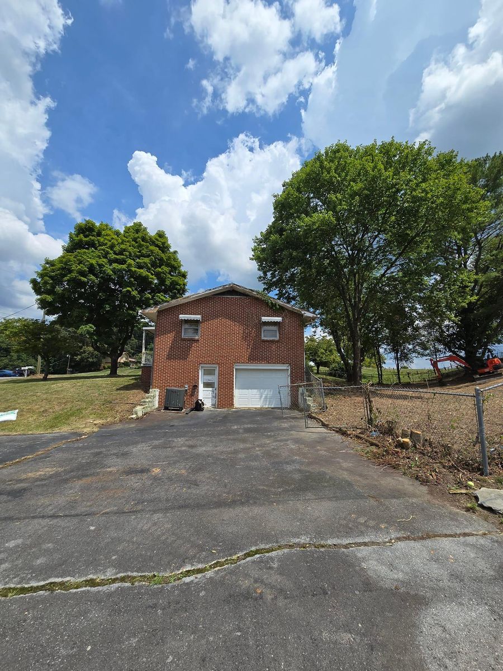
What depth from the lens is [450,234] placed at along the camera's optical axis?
53.5 feet

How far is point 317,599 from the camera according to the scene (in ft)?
7.29

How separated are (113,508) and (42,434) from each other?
6.78 m

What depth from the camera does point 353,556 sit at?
8.97ft

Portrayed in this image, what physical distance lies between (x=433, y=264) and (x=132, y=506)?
1932cm

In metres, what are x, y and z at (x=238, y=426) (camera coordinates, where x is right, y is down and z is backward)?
(-0.42, 3.06, -9.34)

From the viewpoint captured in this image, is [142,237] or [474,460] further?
[142,237]

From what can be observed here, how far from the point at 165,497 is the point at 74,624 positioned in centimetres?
207

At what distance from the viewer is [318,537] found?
3053 mm

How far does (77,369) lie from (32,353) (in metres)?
23.8

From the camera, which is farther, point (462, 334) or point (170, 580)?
point (462, 334)

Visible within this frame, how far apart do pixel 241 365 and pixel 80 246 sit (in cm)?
1637

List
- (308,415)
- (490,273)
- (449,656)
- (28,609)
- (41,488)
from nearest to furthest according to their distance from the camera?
(449,656)
(28,609)
(41,488)
(308,415)
(490,273)

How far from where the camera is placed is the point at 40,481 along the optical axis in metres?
4.82

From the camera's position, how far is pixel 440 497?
3.96 m

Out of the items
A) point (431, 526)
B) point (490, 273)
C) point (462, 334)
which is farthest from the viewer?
point (462, 334)

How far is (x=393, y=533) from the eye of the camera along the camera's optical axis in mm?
3098

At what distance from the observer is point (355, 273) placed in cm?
1722

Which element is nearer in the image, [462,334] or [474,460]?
[474,460]

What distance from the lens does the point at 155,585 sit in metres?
2.38

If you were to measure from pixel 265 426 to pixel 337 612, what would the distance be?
718 centimetres

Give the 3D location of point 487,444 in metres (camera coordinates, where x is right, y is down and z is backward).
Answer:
(4.57, 2.11, -5.37)

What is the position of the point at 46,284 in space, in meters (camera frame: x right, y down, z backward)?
(-14.27, -3.55, -19.27)
